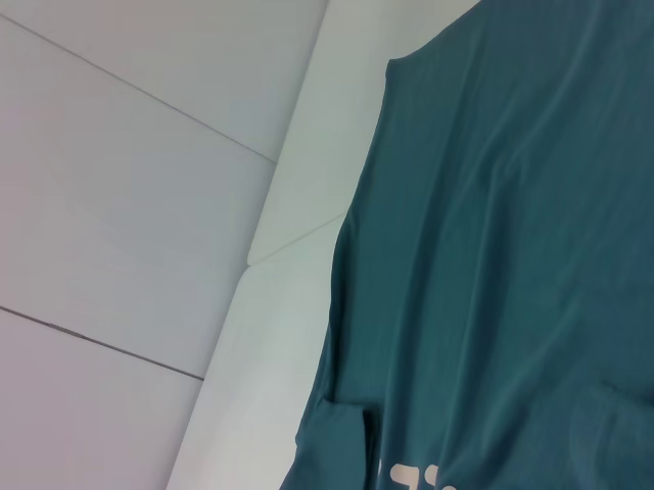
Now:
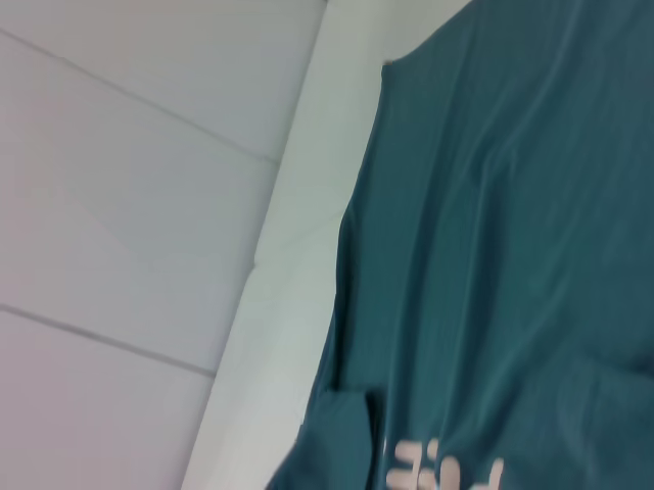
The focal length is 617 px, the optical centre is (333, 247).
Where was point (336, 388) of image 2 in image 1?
[332, 400]
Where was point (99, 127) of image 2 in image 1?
[93, 119]
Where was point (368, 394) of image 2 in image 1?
[366, 410]
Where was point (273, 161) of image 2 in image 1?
[271, 160]
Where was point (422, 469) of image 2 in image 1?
out of view
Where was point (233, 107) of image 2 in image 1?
[232, 103]
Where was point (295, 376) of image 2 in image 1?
[288, 384]
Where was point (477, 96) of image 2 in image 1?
[486, 99]
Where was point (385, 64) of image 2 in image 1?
[390, 63]
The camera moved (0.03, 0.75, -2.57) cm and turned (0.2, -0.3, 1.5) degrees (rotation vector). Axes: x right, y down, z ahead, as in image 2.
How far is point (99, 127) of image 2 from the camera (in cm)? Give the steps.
Match in image 1: (93, 119)
Lens distortion: small
Without the rotation = (93, 119) rotated by (-0.2, 0.3, -1.5) degrees = (94, 128)
Shift in x = 94 - 99 = -5 px, too small to triangulate
Depth by eye ≈ 97.9 cm
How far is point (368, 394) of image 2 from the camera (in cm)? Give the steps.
Match in image 1: (366, 410)
Lens distortion: small
Without the rotation = (366, 410) rotated by (-0.2, 0.3, -1.5) degrees = (374, 411)
Shift in y = 411 - 394 = 17 px
Pixels from centre = 411 - 247 = 164 px
Depth = (focal length * move down - pixels from centre * move ahead) / shift = (617 * 0.75 - 164 * (-2.57)) / 17 = (462.75 - (-421.48)) / 17 = 884.23 / 17 = 52.0 cm
